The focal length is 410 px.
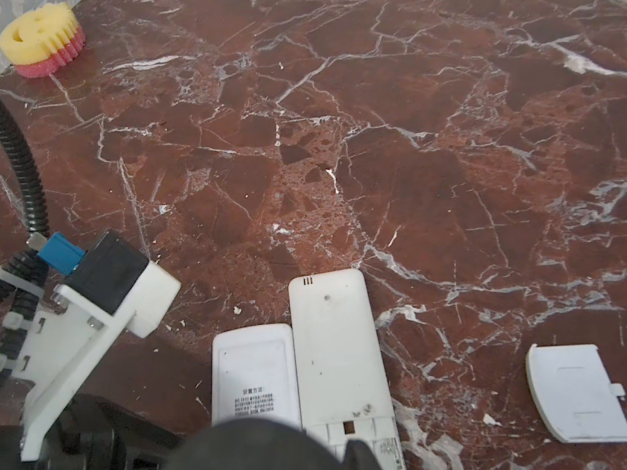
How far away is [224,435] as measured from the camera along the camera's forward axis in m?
0.07

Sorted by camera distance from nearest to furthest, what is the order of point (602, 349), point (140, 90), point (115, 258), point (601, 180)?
point (115, 258), point (602, 349), point (601, 180), point (140, 90)

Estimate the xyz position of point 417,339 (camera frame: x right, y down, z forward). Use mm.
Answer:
(66, 64, 277)

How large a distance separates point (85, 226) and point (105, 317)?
0.24m

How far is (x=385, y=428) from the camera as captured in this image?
9.37 inches

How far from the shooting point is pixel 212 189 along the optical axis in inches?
14.31

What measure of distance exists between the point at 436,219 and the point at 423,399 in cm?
12.5

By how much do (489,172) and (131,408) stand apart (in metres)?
0.32

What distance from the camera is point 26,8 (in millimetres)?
597

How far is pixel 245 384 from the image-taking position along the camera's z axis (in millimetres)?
256

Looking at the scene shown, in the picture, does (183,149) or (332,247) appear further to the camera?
(183,149)

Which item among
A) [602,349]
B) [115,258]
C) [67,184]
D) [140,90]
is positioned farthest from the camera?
[140,90]

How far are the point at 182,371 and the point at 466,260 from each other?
0.21 metres

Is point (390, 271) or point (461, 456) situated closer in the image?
point (461, 456)

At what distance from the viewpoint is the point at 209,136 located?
401mm

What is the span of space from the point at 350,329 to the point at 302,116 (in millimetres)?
216

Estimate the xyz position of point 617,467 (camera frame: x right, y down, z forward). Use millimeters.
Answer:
(157, 113, 233)

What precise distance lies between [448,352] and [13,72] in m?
0.62

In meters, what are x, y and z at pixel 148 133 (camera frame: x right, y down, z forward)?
(-0.177, -0.101, 0.415)

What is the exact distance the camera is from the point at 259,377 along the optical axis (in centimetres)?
25.6

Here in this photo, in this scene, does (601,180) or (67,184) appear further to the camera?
(67,184)

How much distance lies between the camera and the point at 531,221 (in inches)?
12.33

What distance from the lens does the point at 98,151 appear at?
410mm
